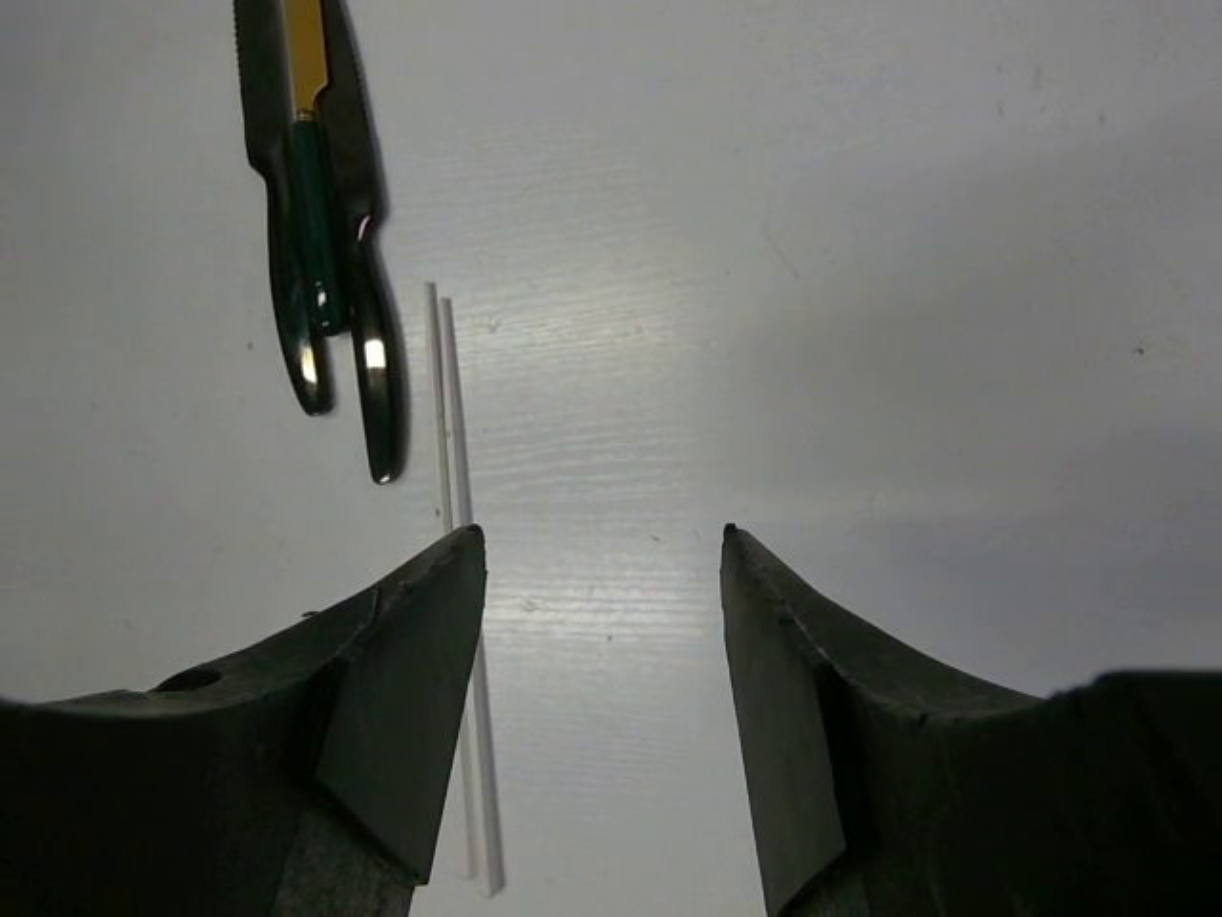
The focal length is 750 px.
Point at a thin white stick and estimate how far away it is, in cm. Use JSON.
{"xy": [489, 854], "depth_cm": 29.3}
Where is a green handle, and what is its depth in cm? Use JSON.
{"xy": [312, 190], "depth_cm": 28.2}
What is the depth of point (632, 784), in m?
0.278
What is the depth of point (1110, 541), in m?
0.231
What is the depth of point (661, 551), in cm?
26.8
